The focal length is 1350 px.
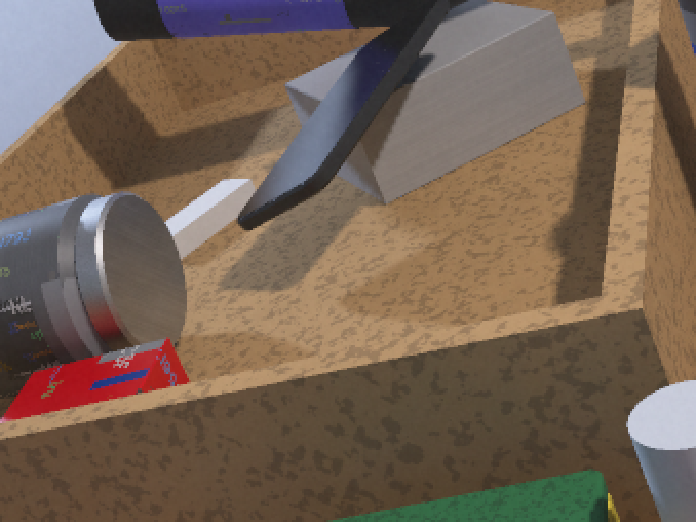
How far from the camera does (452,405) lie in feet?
1.29

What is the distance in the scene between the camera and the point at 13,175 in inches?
31.46

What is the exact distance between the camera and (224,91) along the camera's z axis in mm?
1018

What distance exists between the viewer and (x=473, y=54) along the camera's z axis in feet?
2.28

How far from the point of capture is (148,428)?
1.385 ft

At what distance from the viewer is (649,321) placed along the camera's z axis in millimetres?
371

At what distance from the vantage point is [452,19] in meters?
0.77

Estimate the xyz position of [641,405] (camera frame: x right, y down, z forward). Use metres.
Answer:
(0.070, 0.035, 0.343)

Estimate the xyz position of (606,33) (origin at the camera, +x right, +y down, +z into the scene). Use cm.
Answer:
(15.1, -13.4, 81.5)

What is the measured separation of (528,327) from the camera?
0.38 meters

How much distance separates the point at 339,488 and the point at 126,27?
0.45 m

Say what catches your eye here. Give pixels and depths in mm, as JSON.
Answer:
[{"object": "phone", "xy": [343, 116], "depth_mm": 645}, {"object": "box", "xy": [456, 97], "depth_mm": 699}, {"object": "jar", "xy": [56, 290], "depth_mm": 587}]
